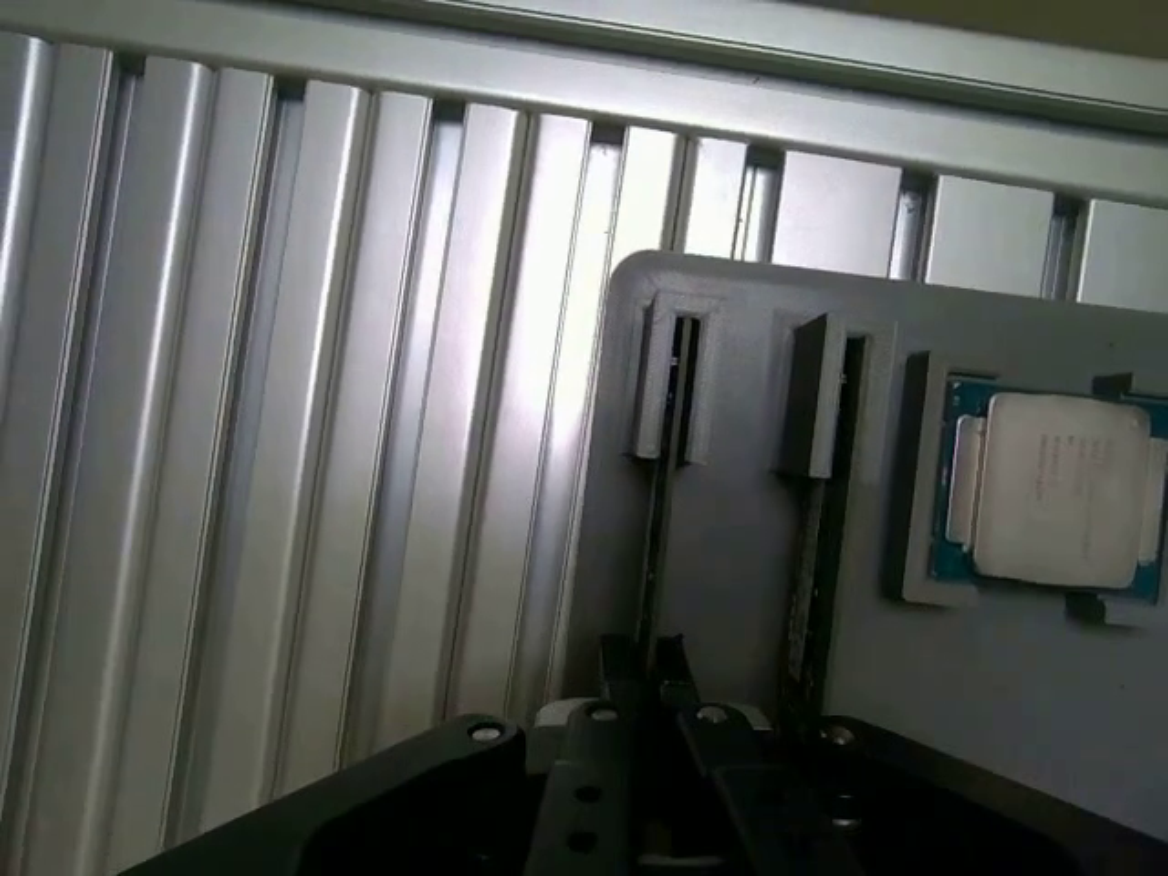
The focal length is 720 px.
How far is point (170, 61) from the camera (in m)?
0.180
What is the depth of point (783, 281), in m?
0.175
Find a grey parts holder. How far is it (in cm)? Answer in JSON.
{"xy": [789, 573], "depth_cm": 17.3}
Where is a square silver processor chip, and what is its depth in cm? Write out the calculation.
Location: (1061, 488)
Endpoints: (1051, 584), (1070, 397)
Size in the image = √((1070 − 1051)² + (584 − 397)²) = 188 px
Physical size ≈ 4.3 cm
Distance = focal length × physical size / size in the image = 720 × 4.3 / 188 = 16.5 cm
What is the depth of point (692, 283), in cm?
17.5
